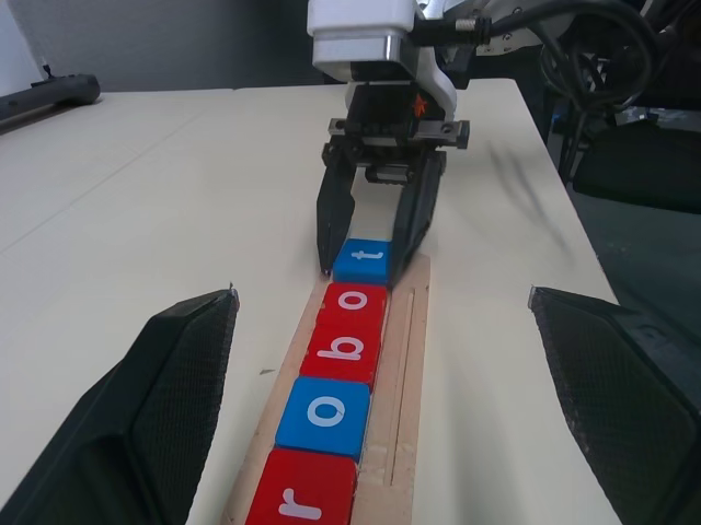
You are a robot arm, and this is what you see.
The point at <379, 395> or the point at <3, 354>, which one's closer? the point at <379, 395>
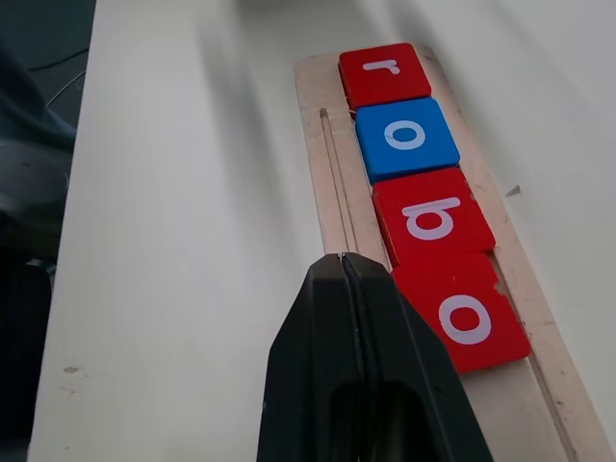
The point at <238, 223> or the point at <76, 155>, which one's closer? the point at <238, 223>
